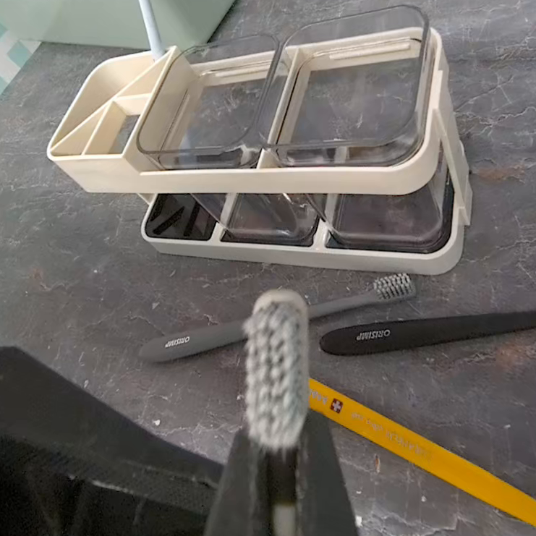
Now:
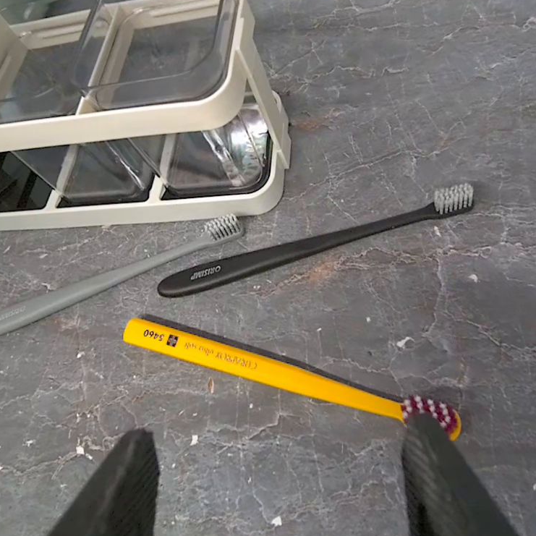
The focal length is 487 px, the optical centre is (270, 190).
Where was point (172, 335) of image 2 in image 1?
[336, 398]
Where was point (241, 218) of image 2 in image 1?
[414, 277]
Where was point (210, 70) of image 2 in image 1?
[406, 132]
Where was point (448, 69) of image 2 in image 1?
out of view
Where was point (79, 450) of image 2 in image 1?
hidden
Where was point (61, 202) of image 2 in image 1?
[225, 236]
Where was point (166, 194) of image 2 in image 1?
[331, 241]
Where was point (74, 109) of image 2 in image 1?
[256, 162]
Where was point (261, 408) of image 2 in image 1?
[435, 505]
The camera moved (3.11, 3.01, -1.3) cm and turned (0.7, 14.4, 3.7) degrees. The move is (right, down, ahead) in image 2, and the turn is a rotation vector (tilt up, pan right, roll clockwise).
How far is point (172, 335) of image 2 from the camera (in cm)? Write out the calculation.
Same point in image 1: (336, 398)
Lens distortion: small, but non-square pixels can throw off triangulation
Depth by eye ≈ 26.8 cm
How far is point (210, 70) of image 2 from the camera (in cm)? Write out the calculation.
Same point in image 1: (406, 132)
Lens distortion: small, but non-square pixels can throw off triangulation
Depth by eye ≈ 22.8 cm
